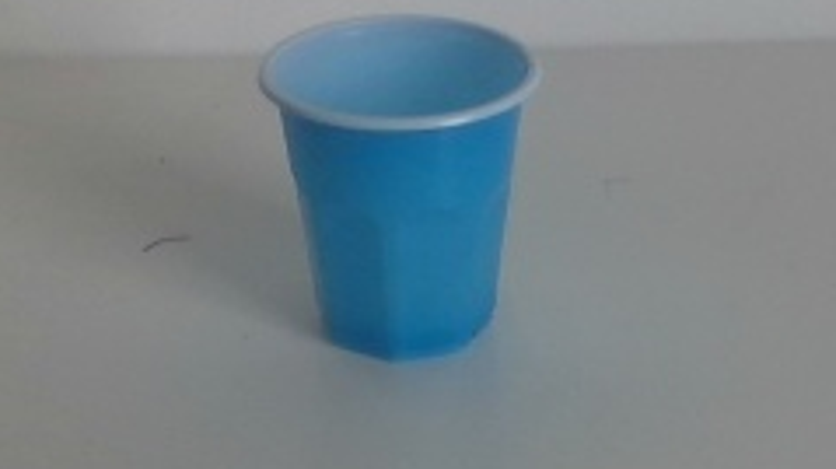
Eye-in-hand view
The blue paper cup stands 77 mm high.
